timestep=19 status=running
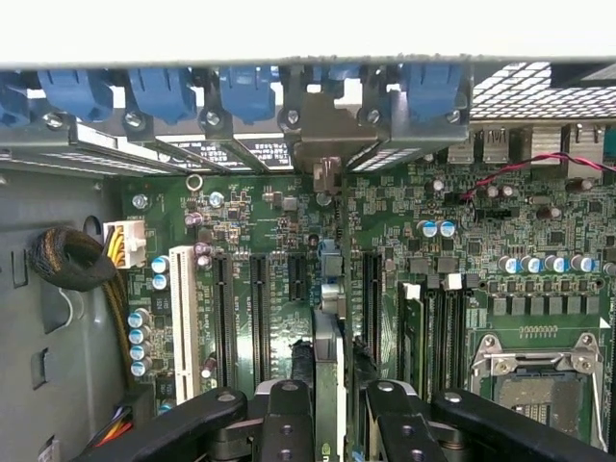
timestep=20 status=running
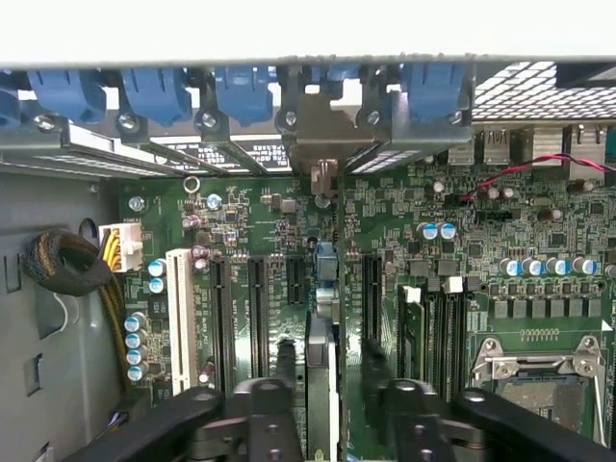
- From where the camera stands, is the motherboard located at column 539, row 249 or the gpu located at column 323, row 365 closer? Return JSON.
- {"result": "gpu"}
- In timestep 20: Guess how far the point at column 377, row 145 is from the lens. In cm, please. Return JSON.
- {"result_cm": 11}
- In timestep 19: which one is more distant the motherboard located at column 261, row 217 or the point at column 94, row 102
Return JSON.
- {"result": "motherboard located at column 261, row 217"}
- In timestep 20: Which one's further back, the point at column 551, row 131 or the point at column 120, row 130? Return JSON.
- {"result": "point at column 551, row 131"}
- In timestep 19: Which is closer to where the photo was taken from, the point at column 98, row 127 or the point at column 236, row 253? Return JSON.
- {"result": "point at column 98, row 127"}
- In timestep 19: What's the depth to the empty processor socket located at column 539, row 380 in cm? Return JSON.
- {"result_cm": 21}
